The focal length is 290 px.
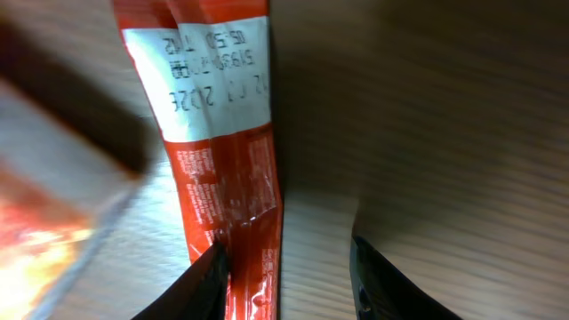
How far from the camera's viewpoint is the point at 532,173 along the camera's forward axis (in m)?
0.087

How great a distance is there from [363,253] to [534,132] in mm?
61

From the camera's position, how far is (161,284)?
4.16 inches

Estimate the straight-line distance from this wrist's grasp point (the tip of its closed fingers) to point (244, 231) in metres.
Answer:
0.019

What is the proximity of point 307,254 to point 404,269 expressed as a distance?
0.035 m

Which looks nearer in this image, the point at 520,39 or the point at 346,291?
the point at 520,39

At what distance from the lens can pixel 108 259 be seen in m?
0.101

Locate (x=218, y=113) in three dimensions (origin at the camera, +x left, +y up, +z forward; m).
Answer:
(0.017, 0.012, 0.075)

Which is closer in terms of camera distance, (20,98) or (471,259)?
(20,98)

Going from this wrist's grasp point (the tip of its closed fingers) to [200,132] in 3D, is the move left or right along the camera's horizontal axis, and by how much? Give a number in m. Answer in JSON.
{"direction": "left", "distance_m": 0.021}

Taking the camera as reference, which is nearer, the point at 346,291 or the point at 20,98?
the point at 20,98

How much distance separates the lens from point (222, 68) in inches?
2.86

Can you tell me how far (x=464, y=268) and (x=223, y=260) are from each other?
8.4 centimetres

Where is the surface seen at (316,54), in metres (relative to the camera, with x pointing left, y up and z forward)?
(-0.009, 0.027, 0.075)

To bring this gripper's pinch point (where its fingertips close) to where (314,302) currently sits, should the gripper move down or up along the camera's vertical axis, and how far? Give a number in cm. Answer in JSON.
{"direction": "down", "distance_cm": 2.0}

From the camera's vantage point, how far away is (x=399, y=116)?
8.1 centimetres

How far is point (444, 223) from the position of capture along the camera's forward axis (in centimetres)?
9.5

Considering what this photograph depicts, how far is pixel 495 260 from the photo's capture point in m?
0.100

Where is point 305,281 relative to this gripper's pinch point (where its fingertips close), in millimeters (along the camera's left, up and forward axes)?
(-9, -10, 10)

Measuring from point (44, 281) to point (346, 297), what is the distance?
0.092m

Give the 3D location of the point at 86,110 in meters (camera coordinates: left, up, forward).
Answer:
(0.055, 0.014, 0.081)

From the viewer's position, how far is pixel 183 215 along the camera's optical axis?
0.087 metres

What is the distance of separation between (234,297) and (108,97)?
7.1 cm

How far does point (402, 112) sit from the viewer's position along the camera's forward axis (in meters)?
0.081

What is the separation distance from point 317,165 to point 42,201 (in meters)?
0.067
